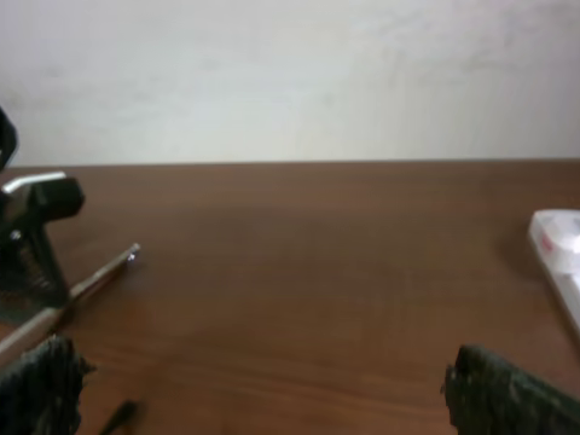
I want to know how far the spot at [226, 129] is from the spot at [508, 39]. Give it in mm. Around 409 millimetres
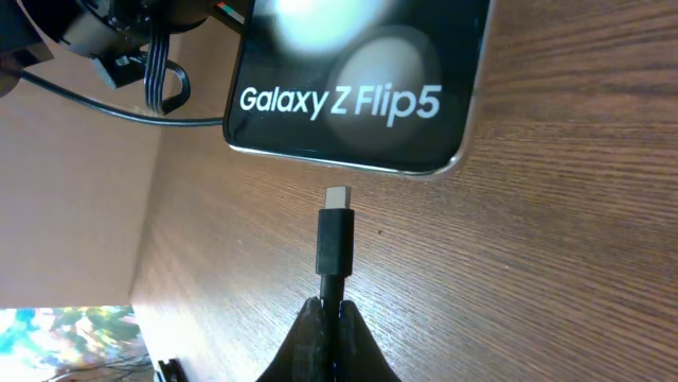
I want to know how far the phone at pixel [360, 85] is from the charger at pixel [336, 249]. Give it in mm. Around 44 millimetres
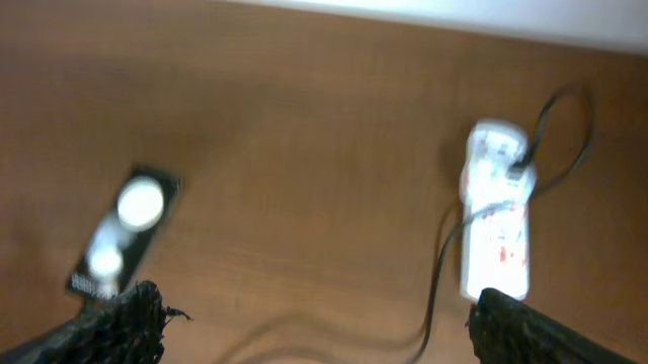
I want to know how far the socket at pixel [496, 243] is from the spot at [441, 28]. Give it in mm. Around 335 millimetres
